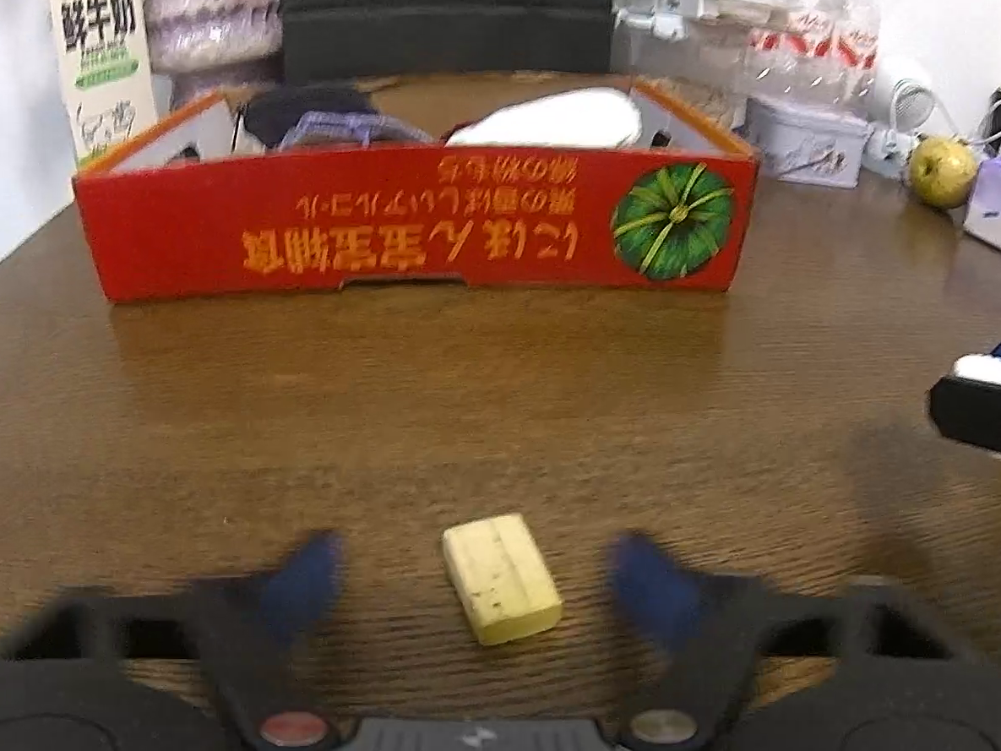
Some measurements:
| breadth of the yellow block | 2.3 centimeters |
